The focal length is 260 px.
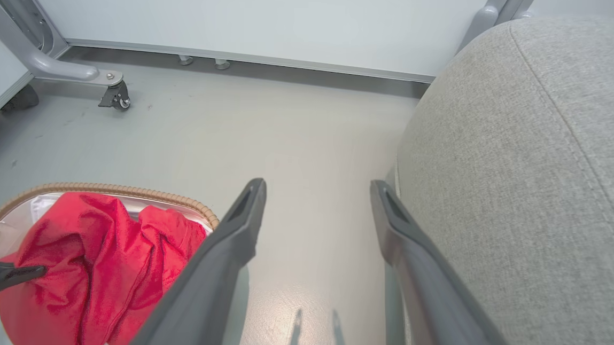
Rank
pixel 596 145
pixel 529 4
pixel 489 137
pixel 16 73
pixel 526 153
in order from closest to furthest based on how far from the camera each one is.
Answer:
pixel 596 145 < pixel 526 153 < pixel 489 137 < pixel 529 4 < pixel 16 73

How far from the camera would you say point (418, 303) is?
0.214 ft

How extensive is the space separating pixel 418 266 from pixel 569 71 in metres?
0.216

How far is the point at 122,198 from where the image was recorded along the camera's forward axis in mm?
331

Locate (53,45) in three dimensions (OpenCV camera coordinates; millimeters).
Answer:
(-620, -312, 604)

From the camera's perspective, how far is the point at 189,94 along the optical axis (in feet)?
2.073

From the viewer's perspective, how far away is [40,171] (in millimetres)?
506

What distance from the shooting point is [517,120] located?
0.614ft

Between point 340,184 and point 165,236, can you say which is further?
point 340,184

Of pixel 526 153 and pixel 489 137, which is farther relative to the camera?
pixel 489 137

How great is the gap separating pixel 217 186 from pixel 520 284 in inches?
17.96

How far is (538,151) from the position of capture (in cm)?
16.7

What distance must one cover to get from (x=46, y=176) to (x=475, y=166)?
0.711 meters

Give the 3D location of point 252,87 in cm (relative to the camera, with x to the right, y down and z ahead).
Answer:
(-13.6, -21.3, 65.1)

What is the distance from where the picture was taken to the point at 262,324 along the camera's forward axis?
379 millimetres

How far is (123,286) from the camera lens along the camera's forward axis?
10.25 inches

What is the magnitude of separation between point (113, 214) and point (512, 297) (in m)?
0.347

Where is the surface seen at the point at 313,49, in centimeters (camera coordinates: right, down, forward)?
(1.5, -26.9, 56.3)

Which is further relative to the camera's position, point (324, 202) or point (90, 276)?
point (324, 202)

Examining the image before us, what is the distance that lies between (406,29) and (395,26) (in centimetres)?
2.3

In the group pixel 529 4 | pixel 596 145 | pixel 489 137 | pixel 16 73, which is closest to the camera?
pixel 596 145

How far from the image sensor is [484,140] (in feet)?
0.671

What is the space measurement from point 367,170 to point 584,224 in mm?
393
